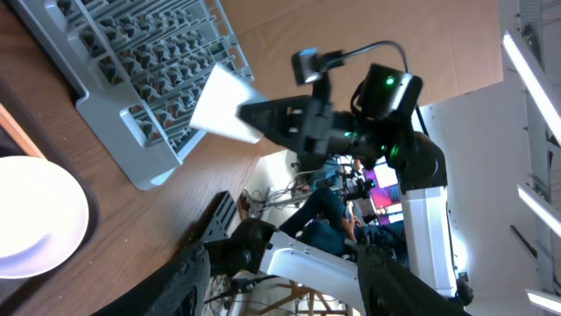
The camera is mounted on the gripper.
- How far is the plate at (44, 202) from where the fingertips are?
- around 356 mm
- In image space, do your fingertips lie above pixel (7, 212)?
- no
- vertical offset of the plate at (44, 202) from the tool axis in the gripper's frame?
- 115 mm down
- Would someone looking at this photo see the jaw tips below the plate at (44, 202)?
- yes
